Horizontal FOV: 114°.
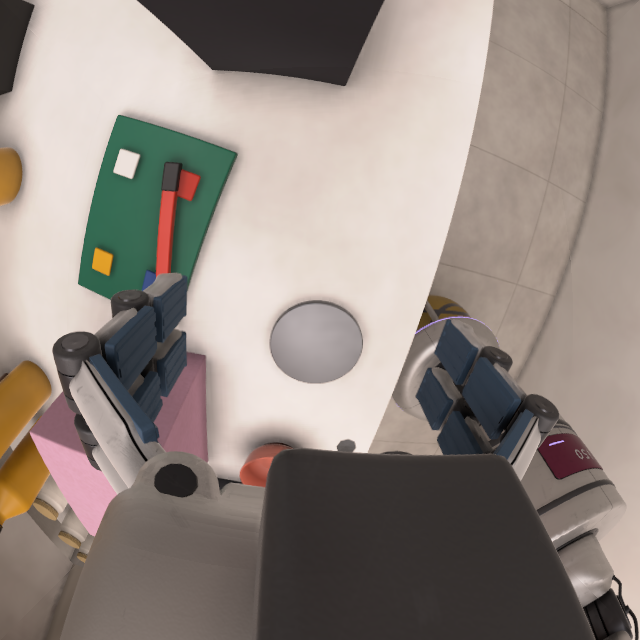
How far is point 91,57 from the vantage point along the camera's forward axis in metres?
0.203

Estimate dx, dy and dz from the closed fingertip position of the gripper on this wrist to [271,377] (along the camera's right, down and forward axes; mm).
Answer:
(-55, 59, 232)

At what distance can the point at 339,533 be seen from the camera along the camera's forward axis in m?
0.023

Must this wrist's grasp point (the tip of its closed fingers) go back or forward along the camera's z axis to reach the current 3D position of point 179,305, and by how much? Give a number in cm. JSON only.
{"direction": "back", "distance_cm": 2.3}

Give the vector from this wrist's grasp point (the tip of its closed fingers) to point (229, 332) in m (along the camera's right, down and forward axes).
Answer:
(-0.099, 0.003, 0.204)

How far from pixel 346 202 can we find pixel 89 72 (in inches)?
12.94

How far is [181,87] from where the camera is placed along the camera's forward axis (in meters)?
0.236

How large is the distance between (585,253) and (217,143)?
1.415 meters

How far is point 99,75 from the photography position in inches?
8.49

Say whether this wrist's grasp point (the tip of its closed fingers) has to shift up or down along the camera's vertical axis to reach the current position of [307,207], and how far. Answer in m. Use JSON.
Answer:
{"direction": "up", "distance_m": 0.119}

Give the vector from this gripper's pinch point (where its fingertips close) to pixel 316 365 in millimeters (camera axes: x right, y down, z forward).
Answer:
(-1, 41, 216)

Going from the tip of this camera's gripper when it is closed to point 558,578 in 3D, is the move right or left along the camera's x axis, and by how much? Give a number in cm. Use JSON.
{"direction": "right", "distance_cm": 2.7}

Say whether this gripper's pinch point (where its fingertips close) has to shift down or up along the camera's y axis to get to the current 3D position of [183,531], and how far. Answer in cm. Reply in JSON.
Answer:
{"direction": "down", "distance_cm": 2.0}

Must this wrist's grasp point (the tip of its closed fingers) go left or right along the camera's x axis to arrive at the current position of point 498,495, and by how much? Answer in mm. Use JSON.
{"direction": "right", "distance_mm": 23}

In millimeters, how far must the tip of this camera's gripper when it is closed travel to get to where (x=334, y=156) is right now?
208

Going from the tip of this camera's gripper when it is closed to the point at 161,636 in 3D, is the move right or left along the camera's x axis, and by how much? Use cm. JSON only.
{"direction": "left", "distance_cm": 1.6}

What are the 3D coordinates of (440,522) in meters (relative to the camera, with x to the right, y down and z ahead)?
(0.012, 0.020, 0.025)

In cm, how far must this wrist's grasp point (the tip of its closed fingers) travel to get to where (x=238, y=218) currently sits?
20.1

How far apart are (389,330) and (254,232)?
7.14 inches

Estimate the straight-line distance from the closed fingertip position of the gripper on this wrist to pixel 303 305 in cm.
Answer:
18.6
